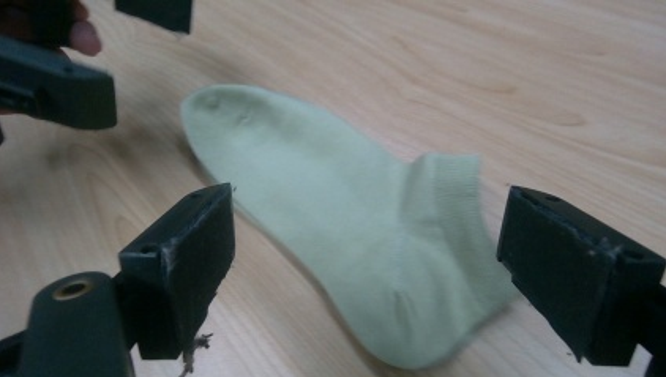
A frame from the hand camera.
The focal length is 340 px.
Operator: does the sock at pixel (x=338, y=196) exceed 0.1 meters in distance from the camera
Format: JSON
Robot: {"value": true}
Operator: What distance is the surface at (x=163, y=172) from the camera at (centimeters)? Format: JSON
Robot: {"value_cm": 21.6}
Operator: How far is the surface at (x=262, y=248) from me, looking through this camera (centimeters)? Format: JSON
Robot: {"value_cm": 17.7}
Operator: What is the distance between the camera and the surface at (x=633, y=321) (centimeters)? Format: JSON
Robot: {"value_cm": 6.4}
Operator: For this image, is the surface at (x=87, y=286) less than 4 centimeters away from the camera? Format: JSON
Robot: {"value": false}
